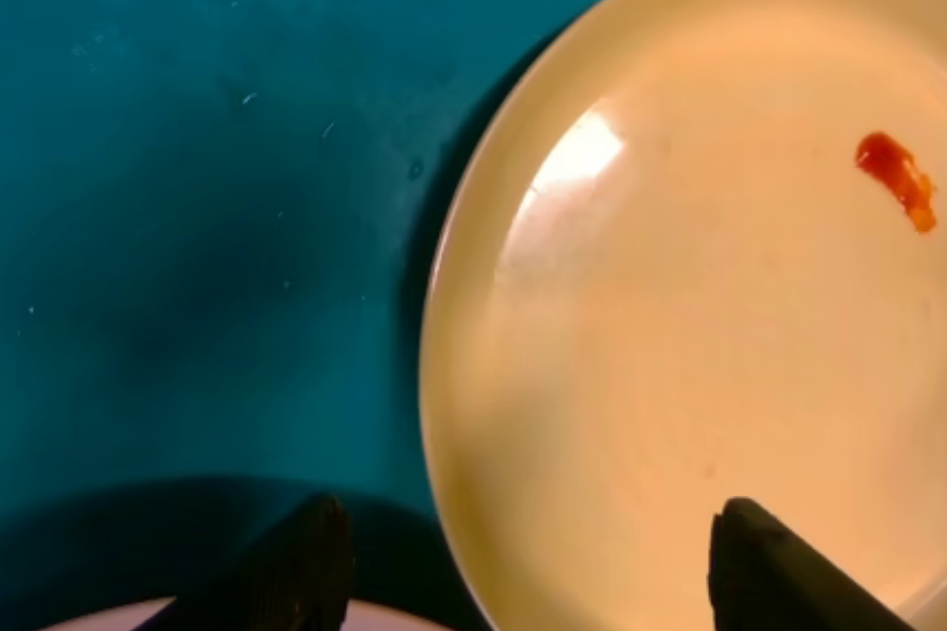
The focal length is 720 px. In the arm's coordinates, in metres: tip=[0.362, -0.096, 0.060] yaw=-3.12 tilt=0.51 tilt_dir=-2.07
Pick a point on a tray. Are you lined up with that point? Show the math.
Tray: at (113, 166)
Spot straight below the gripper: (459, 439)
Error right in the picture ≈ -0.066 m
Error up in the picture ≈ 0.053 m
Picture right, in the arm's axes = (cos(yaw), sin(yaw)) = (cos(-3.12), sin(-3.12)) = (-1.000, -0.022)
Picture up, in the arm's axes = (-sin(yaw), cos(yaw)) = (0.022, -1.000)
Move = error right · picture right + error up · picture up = -0.066 · (-1.000, -0.022) + 0.053 · (0.022, -1.000) = (0.067, -0.052) m
New position = tip + move = (0.362, -0.096) + (0.067, -0.052) = (0.429, -0.148) m
Distance to move = √(0.067² + (-0.052)²) = 0.085 m
Lined up (within 0.02 m)? 0.085 ≥ 0.02, so no
